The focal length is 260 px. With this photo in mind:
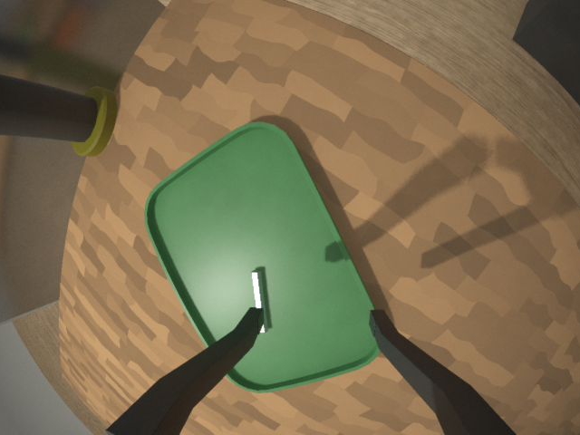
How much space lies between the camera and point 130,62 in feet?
0.81

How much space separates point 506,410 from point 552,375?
0.07 m

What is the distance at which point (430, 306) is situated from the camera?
19.3 centimetres

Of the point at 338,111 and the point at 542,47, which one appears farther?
the point at 542,47

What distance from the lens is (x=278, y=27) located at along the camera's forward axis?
0.658ft

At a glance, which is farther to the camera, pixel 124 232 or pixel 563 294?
pixel 124 232

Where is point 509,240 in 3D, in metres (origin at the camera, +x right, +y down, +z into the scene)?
(0.188, 0.020, 0.170)

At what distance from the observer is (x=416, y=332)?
0.647 ft

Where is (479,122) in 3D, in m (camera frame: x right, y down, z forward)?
(0.156, -0.079, 0.168)

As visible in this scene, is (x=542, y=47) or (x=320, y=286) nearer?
(x=320, y=286)

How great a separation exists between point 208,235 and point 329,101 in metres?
0.16

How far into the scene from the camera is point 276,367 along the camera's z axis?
229 millimetres

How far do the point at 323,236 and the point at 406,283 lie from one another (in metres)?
0.08

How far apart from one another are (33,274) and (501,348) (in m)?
0.93

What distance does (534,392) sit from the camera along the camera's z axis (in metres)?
0.16

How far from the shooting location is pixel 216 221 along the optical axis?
0.748 feet

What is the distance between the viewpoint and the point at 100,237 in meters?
0.28

